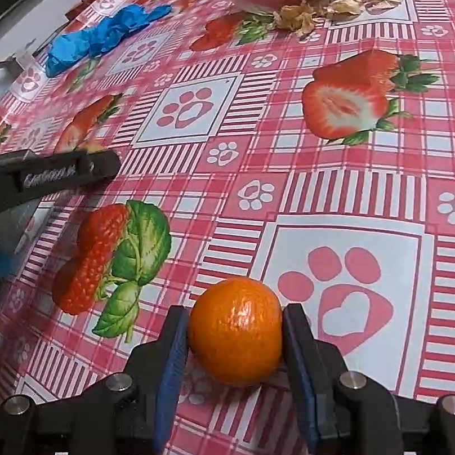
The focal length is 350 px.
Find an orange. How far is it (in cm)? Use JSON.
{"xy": [237, 318], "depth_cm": 10.1}
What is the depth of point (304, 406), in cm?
7.3
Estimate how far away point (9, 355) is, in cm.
18.6
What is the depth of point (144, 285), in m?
0.169
